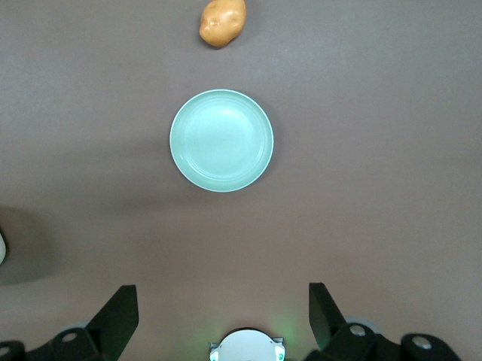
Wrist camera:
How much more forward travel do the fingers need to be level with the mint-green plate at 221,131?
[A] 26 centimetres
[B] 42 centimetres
[B]

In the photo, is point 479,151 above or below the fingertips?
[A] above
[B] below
[A]

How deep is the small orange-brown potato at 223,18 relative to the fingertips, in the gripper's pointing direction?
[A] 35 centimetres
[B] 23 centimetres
[A]

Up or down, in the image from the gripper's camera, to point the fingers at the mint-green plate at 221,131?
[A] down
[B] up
[B]

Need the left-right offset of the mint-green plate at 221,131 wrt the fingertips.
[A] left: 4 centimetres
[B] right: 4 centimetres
[A]

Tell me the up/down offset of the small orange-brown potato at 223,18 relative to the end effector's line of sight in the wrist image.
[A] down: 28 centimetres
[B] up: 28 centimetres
[B]

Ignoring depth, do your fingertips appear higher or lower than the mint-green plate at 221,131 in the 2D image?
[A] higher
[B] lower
[B]

